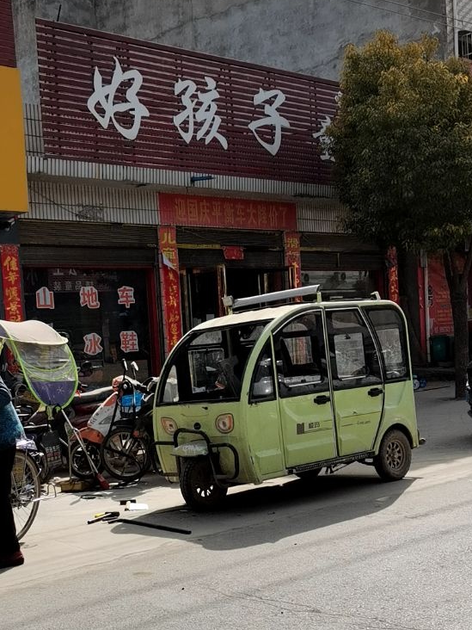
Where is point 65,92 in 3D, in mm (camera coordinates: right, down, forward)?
(-2712, -3508, 15983)

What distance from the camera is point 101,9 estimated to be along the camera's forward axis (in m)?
32.7

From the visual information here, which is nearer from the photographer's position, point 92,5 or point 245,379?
point 245,379

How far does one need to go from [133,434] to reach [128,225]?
6.97 metres

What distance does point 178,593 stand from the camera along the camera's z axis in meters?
6.07

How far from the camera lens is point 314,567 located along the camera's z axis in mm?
6494

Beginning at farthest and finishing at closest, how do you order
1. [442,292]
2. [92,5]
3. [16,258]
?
[92,5] → [442,292] → [16,258]

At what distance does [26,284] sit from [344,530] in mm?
9333

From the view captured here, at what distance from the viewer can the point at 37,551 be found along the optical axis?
7.80 metres

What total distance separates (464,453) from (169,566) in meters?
5.77

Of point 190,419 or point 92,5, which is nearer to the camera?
point 190,419

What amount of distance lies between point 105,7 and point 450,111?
58.9ft

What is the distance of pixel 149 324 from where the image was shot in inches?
708

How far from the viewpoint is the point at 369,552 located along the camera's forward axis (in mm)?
6842

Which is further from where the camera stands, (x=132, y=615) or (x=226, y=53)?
(x=226, y=53)

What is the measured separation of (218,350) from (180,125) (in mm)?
9289

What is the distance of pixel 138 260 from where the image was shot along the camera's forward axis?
1767 cm

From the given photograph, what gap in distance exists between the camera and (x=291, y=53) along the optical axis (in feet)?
91.0

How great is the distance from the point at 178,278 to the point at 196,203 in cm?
149

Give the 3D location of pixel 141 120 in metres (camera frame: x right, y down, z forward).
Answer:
(-1.62, -3.28, 17.11)

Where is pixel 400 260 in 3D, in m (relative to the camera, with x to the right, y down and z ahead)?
(3.74, -1.22, 22.68)

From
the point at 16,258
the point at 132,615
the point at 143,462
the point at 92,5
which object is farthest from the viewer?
the point at 92,5

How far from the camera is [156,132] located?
1737 centimetres
